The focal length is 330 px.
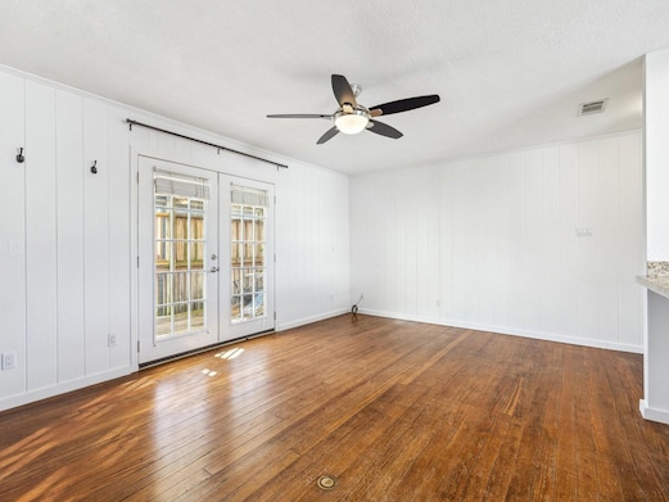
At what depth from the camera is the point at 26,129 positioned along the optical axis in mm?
2553

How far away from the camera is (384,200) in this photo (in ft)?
19.9

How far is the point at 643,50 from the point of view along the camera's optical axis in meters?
2.51

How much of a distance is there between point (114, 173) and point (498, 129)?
425 centimetres

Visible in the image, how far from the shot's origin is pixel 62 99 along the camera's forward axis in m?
2.74

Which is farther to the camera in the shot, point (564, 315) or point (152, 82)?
point (564, 315)

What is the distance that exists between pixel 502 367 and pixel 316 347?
6.79ft

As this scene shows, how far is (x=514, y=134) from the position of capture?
13.9 feet

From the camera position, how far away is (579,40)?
2335 millimetres

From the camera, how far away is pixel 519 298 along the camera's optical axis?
193 inches

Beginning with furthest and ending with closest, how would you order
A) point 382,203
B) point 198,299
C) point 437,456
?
point 382,203, point 198,299, point 437,456

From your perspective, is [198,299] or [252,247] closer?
[198,299]

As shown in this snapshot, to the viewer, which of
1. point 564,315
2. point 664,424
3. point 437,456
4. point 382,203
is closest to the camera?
point 437,456

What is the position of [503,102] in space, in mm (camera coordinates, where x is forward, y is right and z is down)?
(3305, 1619, -1440)

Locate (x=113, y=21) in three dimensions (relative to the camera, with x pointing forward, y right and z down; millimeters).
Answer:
(1945, -1368, -1419)

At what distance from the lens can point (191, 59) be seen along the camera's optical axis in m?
2.40

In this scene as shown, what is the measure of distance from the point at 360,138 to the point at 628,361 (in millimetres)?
3956

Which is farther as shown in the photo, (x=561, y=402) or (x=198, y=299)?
(x=198, y=299)

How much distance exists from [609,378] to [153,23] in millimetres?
4784

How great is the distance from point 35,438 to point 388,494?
2.28 m

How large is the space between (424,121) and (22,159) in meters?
3.78

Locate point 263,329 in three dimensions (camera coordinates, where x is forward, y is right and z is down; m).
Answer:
(4.75, -1.04, 1.13)

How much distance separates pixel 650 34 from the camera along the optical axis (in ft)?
7.56
